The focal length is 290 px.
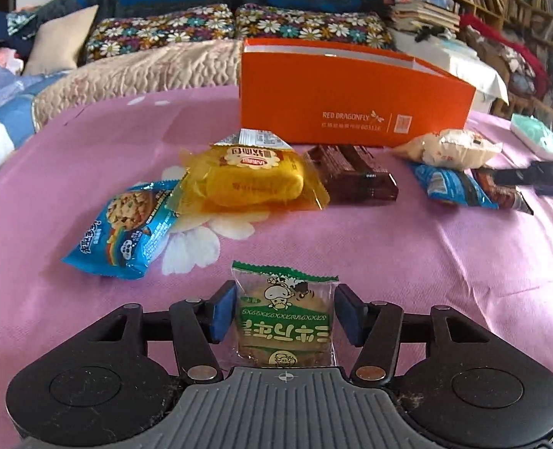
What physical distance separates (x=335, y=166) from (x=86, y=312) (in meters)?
0.223

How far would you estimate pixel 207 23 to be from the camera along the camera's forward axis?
1018 millimetres

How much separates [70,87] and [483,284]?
3.597 feet

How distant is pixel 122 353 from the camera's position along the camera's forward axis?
6.3 centimetres

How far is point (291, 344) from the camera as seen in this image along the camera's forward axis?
127mm

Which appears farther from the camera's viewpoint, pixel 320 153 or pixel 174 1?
pixel 174 1

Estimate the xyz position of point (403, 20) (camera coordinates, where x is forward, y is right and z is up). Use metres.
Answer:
(1.093, 0.636, 1.051)

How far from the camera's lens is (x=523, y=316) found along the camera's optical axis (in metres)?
0.152

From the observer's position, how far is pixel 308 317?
0.130 m

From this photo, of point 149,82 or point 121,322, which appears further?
point 149,82

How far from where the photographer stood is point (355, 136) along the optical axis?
31.0cm

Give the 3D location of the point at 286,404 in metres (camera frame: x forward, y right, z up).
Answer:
(0.052, 0.002, -0.038)

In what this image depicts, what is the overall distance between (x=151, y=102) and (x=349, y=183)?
38.5cm

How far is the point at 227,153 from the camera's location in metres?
0.214

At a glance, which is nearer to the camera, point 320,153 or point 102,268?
point 102,268

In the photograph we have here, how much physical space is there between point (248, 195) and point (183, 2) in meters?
1.459

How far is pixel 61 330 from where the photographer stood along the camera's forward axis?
0.138 meters

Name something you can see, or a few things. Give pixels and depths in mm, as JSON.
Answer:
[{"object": "yellow packet", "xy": [245, 178], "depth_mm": 205}, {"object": "pink cloth", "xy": [360, 251], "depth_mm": 202}, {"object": "green snack packet", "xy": [286, 320], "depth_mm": 131}, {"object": "dark brown packet", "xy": [356, 174], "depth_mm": 230}, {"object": "blue cookie packet", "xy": [126, 232], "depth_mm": 176}]
